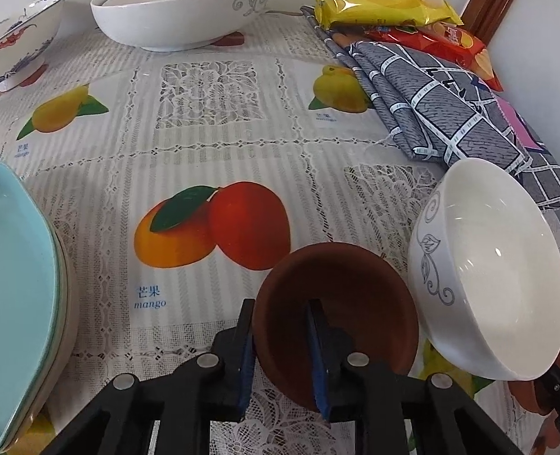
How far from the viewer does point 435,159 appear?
0.188 m

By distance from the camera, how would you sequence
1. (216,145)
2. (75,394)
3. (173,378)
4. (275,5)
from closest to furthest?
(173,378), (75,394), (216,145), (275,5)

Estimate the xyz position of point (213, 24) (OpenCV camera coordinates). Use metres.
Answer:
(-0.059, -0.180, 0.193)

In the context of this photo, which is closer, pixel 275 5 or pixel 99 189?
pixel 99 189

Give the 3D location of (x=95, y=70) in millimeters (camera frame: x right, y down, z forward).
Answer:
(-182, -158, 197)

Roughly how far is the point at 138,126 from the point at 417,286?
19.7cm

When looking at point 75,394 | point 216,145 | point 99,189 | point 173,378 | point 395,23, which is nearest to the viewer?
point 173,378

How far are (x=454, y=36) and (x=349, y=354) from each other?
0.430 meters

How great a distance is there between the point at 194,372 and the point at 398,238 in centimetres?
13.8

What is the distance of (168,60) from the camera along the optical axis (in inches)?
8.11

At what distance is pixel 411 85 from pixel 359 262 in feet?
0.498

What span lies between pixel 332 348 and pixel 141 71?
0.250 meters

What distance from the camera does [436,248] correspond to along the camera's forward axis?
99 millimetres

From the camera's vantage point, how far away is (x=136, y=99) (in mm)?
179

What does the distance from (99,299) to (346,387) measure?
0.119 metres

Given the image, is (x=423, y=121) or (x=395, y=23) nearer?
(x=423, y=121)

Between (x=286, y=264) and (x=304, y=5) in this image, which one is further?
(x=304, y=5)

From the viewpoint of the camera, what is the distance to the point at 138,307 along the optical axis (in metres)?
0.117

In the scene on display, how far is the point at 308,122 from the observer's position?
19.4 centimetres

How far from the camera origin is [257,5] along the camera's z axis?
0.659 feet

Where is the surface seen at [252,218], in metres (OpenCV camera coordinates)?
(-0.015, -0.005, 0.149)

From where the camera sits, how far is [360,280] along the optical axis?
12.0 cm

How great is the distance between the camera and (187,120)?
0.176m
